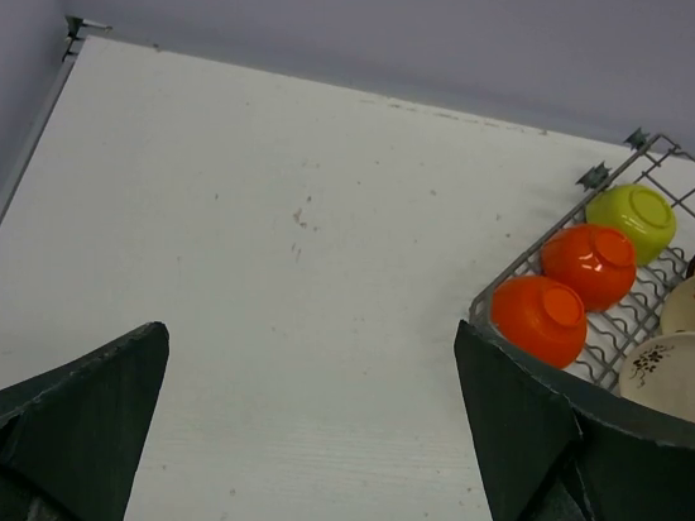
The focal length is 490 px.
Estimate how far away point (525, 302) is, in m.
0.510
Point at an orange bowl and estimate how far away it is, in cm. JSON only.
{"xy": [537, 312], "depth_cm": 50.2}
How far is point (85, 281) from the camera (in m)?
0.476
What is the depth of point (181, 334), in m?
0.472
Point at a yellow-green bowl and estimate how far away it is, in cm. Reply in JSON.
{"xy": [633, 209], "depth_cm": 61.0}
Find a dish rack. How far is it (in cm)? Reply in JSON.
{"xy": [619, 335], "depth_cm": 58.1}
